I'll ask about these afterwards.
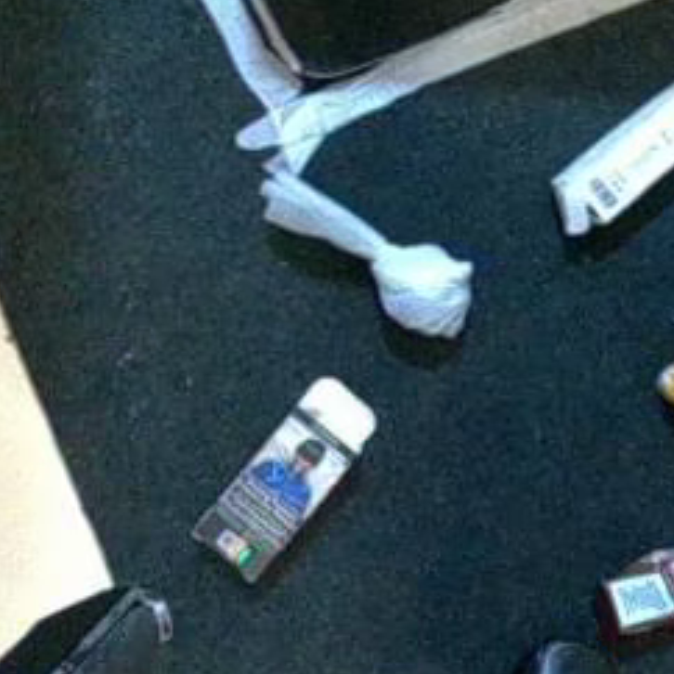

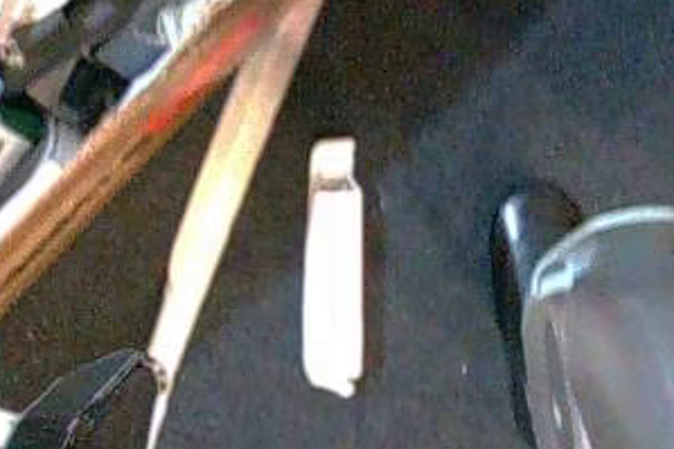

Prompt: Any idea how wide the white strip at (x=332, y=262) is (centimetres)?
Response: 4.3 cm.

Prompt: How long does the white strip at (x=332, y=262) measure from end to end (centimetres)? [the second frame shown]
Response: 17.5 cm.

